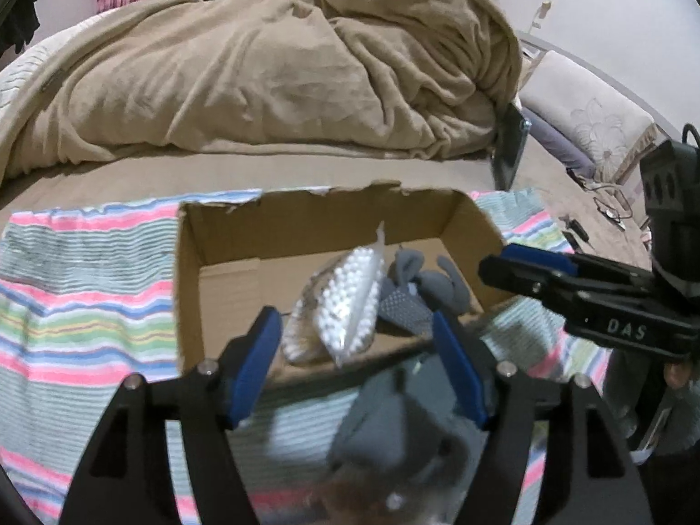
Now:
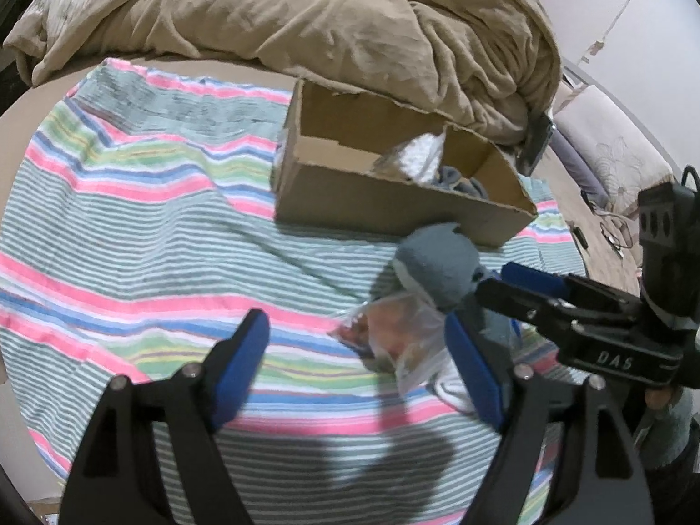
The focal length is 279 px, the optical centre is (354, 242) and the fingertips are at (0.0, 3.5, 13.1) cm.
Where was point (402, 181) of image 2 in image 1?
[328, 366]
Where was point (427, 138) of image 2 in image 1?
[358, 258]
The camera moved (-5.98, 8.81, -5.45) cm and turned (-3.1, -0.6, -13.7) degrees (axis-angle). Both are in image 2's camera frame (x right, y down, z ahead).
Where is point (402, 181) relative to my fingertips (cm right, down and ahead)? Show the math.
In image 1: (328, 366)
Lens distortion: small
With the camera's turn undone = (328, 366) rotated by (3.1, 0.6, 13.7) degrees = (305, 339)
Shift in y = 339 - 181 = 158 px
Pixels from centre = 339 - 242 = 97 px
Depth = (focal length * move down - pixels from centre * move ahead) / shift = (279 * 8.81 - 97 * (-5.45)) / 158 = (2457.99 - (-528.65)) / 158 = 2986.64 / 158 = 18.9 cm
Right of the camera ~ 3.4 cm
Down from the camera ~ -4.3 cm
From the fingertips = (right, down, depth) - fingertips = (3.4, -4.3, 18.9) - (0.0, 3.5, 13.1) = (3.4, -7.8, 5.8) cm
Between the fingers? no
